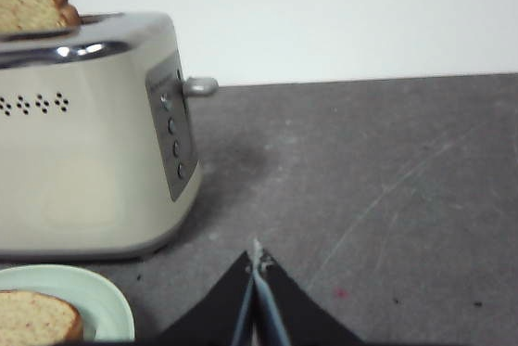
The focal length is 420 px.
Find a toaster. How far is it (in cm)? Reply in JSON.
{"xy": [73, 136], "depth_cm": 28.6}
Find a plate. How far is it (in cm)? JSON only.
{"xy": [101, 298], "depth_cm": 29.8}
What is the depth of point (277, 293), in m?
0.10
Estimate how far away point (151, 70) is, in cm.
30.4
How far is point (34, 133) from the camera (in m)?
0.28
